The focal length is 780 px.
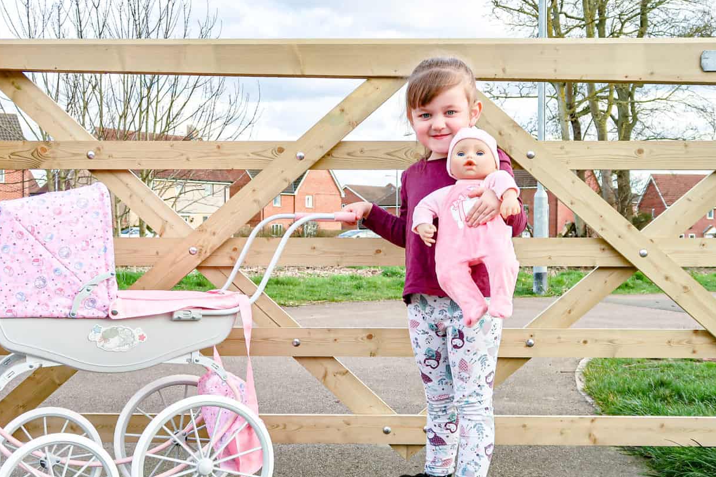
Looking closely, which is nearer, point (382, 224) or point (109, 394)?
point (382, 224)

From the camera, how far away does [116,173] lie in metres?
3.55

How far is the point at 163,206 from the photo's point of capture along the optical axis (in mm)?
3525

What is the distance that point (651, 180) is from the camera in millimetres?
52965

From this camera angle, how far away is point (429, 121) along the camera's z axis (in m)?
2.98

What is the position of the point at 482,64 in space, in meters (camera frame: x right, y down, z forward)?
(0.56, -0.78, 3.51)

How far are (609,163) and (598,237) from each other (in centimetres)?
34

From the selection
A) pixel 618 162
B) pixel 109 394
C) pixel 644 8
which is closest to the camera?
pixel 618 162

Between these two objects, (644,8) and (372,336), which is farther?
(644,8)

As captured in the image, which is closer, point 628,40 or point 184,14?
point 628,40

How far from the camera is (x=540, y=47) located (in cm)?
352

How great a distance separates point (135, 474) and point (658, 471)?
246 centimetres

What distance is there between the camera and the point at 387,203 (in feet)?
223

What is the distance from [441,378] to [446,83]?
1.15 meters

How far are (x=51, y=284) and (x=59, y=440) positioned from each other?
56 centimetres

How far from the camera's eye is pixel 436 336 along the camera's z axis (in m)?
3.05

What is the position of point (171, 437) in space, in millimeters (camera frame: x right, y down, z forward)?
(-743, 795, 3079)

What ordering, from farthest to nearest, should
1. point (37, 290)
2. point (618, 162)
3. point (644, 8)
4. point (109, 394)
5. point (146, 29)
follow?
point (644, 8) → point (146, 29) → point (109, 394) → point (618, 162) → point (37, 290)

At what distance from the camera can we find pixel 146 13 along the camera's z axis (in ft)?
41.6

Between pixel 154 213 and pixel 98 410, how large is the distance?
2.01 m

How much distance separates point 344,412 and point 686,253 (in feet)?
9.51

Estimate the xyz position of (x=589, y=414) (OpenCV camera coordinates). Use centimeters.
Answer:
(149, 113, 497)

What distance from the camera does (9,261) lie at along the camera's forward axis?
2.82 metres
